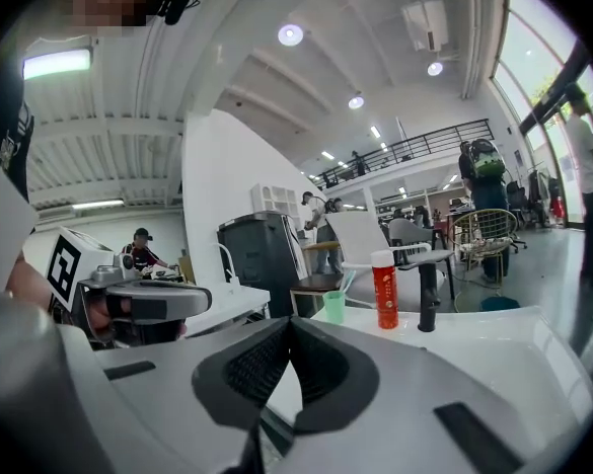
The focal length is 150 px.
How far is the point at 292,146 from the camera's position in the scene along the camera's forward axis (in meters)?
5.870

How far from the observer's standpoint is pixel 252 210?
2636 millimetres

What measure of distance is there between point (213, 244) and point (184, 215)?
0.399 m

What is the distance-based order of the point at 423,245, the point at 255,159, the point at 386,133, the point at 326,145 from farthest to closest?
the point at 326,145
the point at 386,133
the point at 255,159
the point at 423,245

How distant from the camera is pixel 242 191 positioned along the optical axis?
99.10 inches

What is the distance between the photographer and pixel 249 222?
119.5 cm

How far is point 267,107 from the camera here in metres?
4.344

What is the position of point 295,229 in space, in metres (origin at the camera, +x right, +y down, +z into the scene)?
(-0.010, -0.079, 1.593)

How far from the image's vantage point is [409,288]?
0.608 m

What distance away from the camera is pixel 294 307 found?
1087 mm

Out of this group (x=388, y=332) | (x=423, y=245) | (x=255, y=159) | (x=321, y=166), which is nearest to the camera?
(x=388, y=332)

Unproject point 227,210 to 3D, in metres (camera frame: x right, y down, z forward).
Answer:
(-1.070, -0.423, 2.242)

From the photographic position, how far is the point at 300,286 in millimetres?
1095

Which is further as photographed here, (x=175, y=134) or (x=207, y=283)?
(x=175, y=134)

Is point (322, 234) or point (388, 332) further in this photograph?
point (322, 234)

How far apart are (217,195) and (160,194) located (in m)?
2.164

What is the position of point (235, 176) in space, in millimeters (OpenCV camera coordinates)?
(-1042, -1045, 2440)

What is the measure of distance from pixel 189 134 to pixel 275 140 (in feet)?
15.991

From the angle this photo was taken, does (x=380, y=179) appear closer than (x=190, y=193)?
No

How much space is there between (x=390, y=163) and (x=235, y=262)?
20.337ft

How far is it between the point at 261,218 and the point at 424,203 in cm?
606.2

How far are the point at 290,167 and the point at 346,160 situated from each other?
390.8 centimetres

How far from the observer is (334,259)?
2.443m
